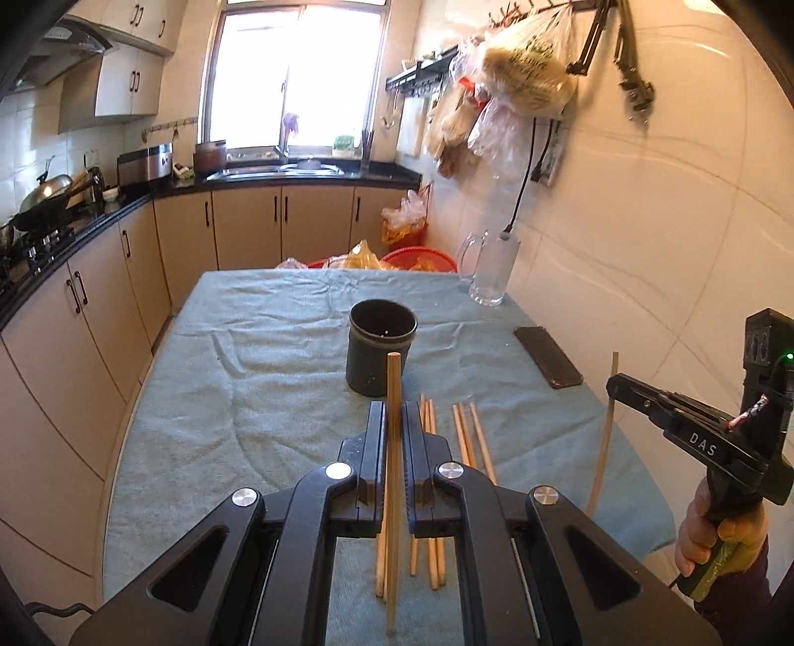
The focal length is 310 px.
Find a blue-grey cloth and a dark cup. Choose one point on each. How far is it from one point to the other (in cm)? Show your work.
Blue-grey cloth: at (246, 400), depth ≈ 34.3 cm
Dark cup: at (367, 342), depth ≈ 33.6 cm
Difference in the image plane ≈ 17.2 cm
Depth difference = 34.3 − 33.6 = 0.7 cm
Total distance = √(difference in the image plane² + depth difference²) = √(17.2² + 0.7²) = 17.2 cm
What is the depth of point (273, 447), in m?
0.30
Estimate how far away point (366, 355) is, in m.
0.35
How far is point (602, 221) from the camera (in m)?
0.52
